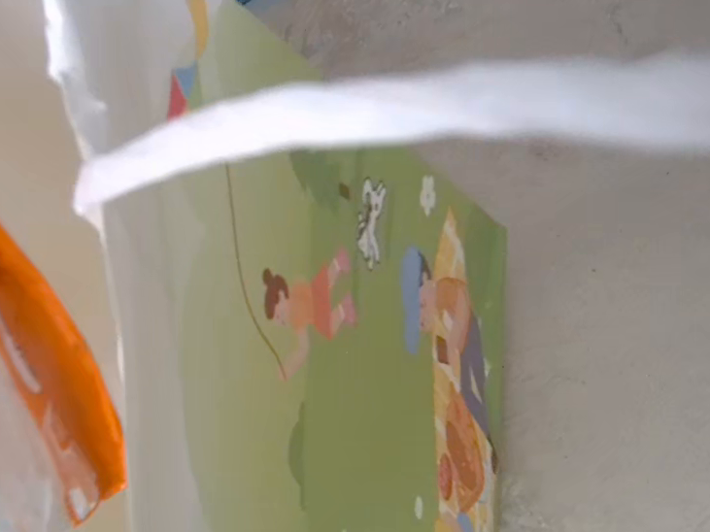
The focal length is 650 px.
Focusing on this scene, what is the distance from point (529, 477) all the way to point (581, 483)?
1.9 cm

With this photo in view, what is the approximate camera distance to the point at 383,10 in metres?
0.46

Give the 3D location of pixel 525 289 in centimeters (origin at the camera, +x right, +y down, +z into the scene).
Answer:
(7.6, 1.2, 36.4)

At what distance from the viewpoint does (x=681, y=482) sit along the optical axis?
317mm

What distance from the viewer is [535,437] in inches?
13.23

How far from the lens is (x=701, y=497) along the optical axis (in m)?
0.31

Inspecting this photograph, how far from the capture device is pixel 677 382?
1.088 feet

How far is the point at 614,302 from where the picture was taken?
35.2 cm

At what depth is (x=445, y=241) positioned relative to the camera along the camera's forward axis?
0.857 feet

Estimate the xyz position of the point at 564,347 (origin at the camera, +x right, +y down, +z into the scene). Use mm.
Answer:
(90, 37, 349)

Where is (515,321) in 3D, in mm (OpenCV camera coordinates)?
(71, 27, 359)

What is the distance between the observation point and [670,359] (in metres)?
0.34

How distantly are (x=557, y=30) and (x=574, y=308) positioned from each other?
15.0 centimetres

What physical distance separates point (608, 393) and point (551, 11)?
0.663ft

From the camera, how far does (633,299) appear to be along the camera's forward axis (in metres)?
0.35

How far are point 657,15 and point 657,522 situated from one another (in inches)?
9.17
